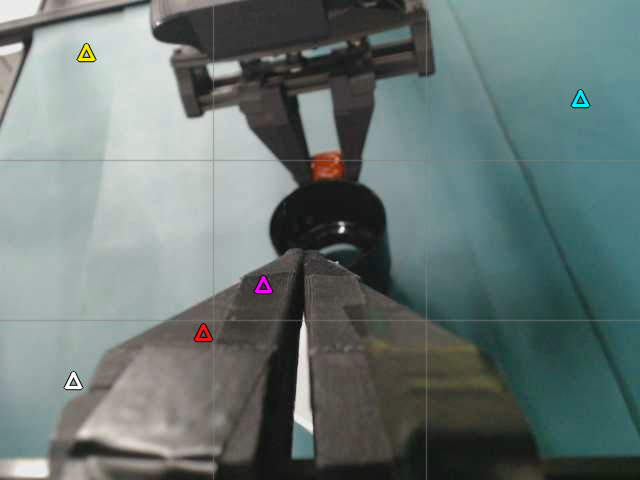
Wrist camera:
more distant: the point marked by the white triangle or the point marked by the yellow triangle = the point marked by the yellow triangle
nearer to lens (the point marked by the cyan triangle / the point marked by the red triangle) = the point marked by the red triangle
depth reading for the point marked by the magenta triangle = 9.7 centimeters
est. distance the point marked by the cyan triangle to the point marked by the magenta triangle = 48.9 centimeters
